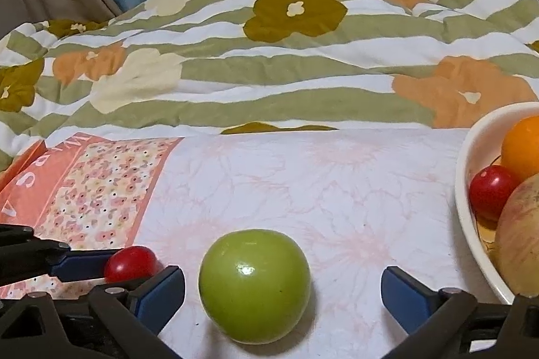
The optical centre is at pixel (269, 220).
Give the 3D coordinates of the green apple relative to the camera origin, in cm, with the axis convention x right, y down, z forward.
Answer: (-1.1, 4.3, 15.2)
